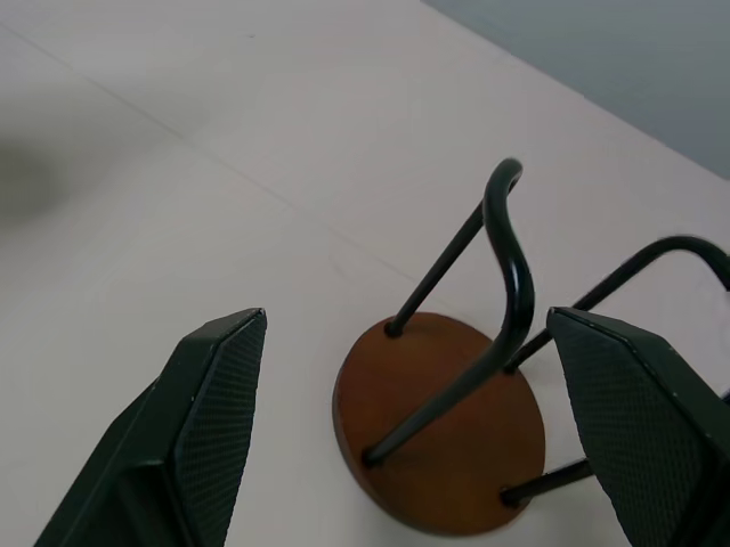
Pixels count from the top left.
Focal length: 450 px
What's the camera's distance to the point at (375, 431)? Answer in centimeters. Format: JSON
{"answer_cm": 20.4}

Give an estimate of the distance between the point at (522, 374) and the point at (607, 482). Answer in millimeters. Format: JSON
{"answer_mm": 176}

